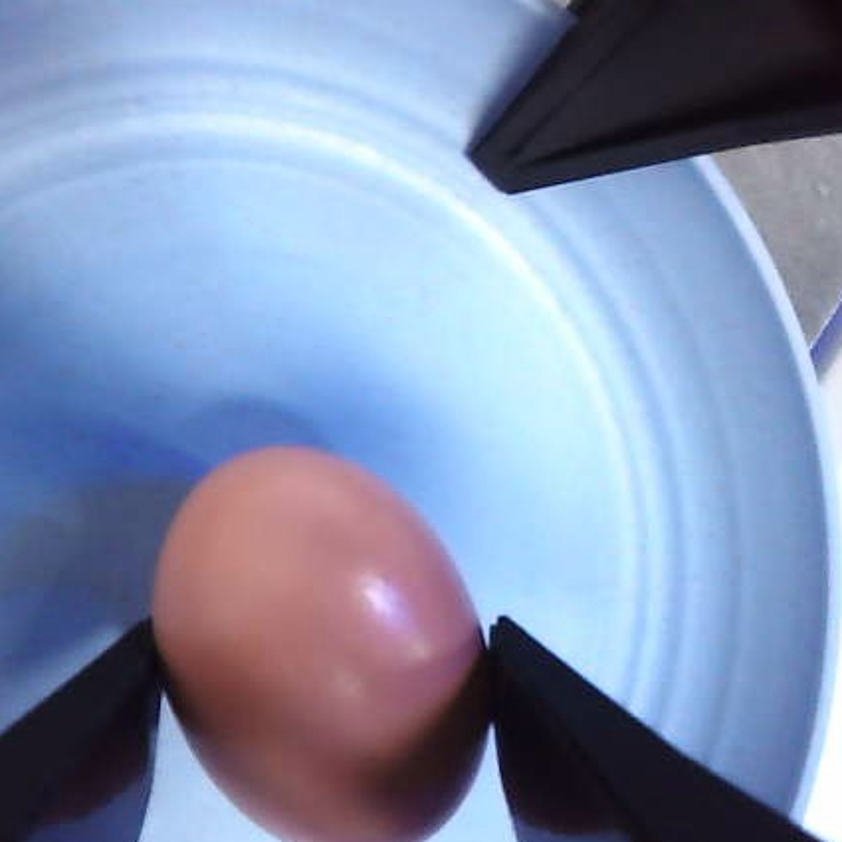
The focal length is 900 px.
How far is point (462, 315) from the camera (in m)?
0.166
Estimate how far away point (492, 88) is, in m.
0.147
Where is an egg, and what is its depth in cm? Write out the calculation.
Position in the image: (319, 640)
Edge pixels: (178, 719), (462, 587)
Span in the image = sqrt((462 - 178)^2 + (719 - 587)^2) = 313 px
True span ≈ 4.1 cm
Depth = focal length * true span / span in the image = 900 * 4.1 / 313 = 11.8 cm
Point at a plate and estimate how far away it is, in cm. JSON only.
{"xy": [56, 230], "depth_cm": 13.9}
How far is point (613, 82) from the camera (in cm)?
12.6
